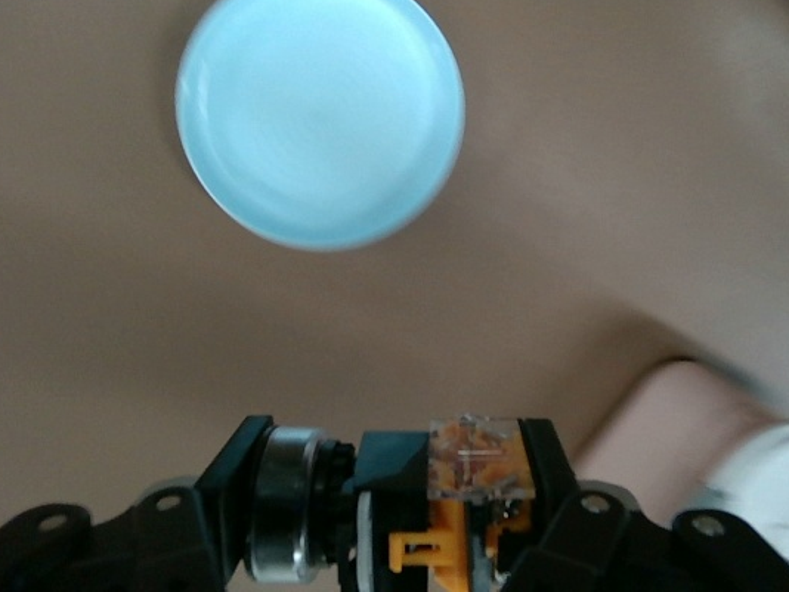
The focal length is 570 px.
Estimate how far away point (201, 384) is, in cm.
44.6
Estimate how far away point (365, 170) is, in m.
0.41
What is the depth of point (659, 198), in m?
0.52
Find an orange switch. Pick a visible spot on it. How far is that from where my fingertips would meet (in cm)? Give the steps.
Where the fingertips would meet: at (397, 460), depth ≈ 16.4 cm
Orange switch: at (466, 496), depth ≈ 12.1 cm
Ahead = object depth - fingertip depth = 12.1 - 16.4 = -4.3 cm
Right of the fingertips ≈ 1.7 cm
Down from the fingertips ≈ -0.9 cm
Total distance = √(ahead² + right² + down²) = √((-4.3)² + 1.7² + (-0.9)²) = 4.7 cm
